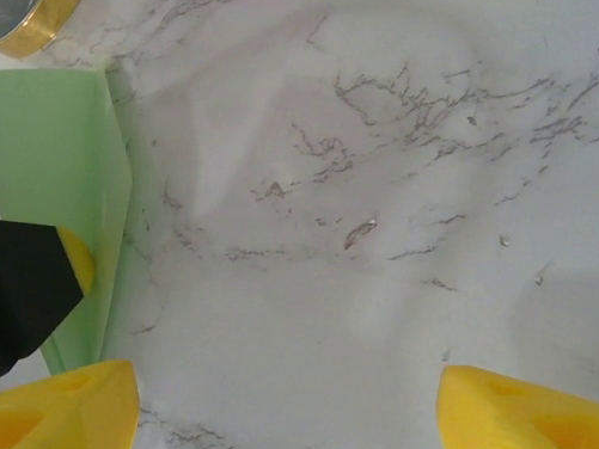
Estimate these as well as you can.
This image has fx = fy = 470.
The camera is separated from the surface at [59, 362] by 23.5 centimetres.
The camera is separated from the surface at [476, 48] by 15.8 centimetres.
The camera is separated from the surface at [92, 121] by 26.1 centimetres.
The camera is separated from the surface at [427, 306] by 15.6 centimetres.
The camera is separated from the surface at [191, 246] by 21.7 centimetres.
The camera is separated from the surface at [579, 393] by 13.1 centimetres.
